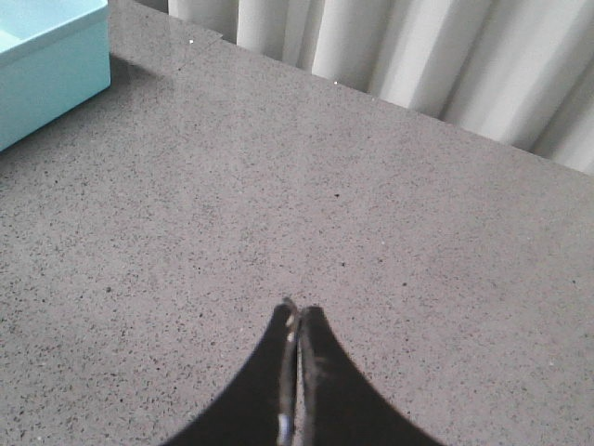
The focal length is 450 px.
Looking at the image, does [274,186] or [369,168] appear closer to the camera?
[274,186]

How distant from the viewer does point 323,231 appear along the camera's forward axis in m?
0.454

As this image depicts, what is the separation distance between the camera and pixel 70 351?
13.30 inches

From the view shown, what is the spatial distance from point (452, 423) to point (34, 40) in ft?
1.606

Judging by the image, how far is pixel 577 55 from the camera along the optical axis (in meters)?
0.523

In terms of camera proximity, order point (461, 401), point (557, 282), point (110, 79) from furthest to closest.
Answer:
point (110, 79) > point (557, 282) > point (461, 401)

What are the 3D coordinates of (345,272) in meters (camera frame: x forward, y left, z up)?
(0.425, -0.042, -0.056)

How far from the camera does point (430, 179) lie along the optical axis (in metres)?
0.533

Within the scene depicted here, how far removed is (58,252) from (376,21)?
1.527 ft

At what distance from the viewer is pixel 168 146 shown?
50.2cm

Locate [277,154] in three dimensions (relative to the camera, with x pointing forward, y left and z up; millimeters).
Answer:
(522, 27, 67)

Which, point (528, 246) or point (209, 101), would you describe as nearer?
point (528, 246)

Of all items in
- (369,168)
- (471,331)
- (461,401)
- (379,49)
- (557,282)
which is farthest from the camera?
(379,49)

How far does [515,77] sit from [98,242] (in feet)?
1.662

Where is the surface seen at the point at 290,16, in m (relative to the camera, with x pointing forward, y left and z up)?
(0.644, 0.014, 0.277)

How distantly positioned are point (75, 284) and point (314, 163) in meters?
0.273

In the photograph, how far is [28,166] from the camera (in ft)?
1.482

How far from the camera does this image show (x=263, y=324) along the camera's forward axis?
377 mm

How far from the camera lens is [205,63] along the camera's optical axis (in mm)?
625

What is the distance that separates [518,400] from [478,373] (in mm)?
35

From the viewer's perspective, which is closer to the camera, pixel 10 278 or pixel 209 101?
pixel 10 278

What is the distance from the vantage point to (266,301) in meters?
0.391

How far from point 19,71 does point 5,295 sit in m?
0.211
